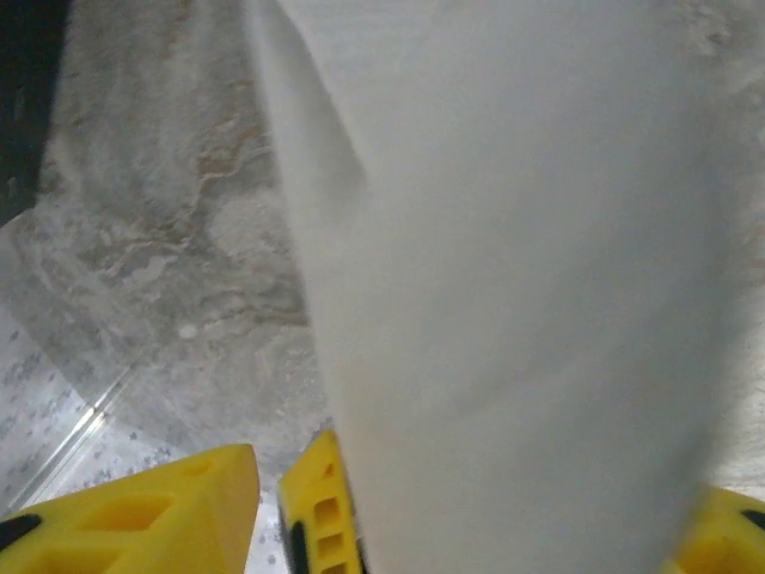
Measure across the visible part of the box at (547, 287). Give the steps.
Actual size ≈ 18.9 cm
Edge pixels: (305, 287), (739, 287)
Apparent size = 739 - 305 = 434 px
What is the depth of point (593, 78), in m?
0.12
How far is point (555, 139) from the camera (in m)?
0.14
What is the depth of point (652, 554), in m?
0.05
